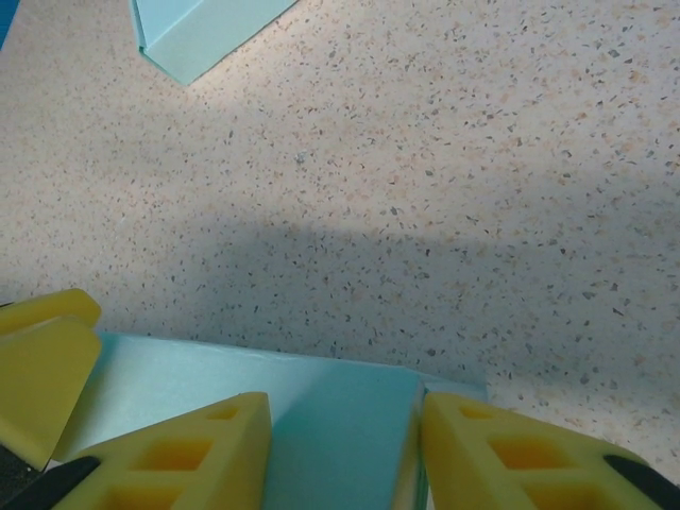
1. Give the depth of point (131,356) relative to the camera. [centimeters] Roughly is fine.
Approximately 13 cm.
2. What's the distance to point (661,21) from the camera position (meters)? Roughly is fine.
Approximately 0.18 m.
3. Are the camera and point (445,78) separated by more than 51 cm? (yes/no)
No.
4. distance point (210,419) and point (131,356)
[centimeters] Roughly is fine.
Approximately 7 cm.
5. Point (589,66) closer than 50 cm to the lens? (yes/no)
Yes.
